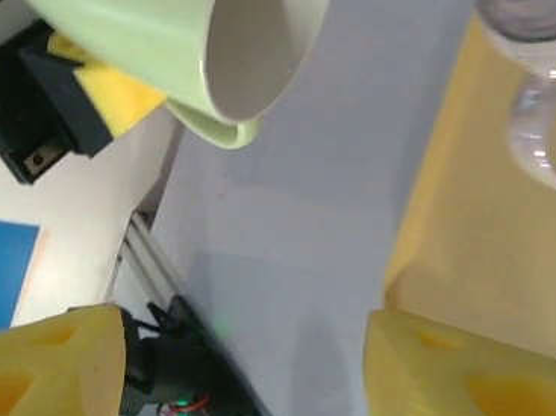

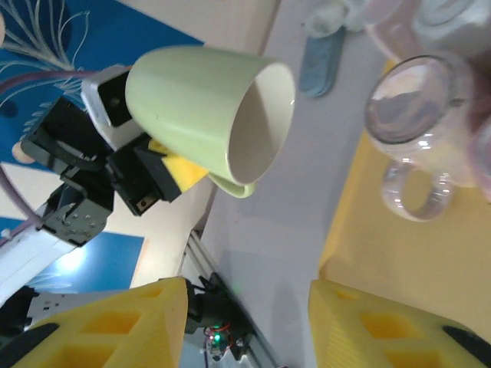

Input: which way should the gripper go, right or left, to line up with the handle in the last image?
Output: right
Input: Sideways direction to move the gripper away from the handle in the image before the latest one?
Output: left
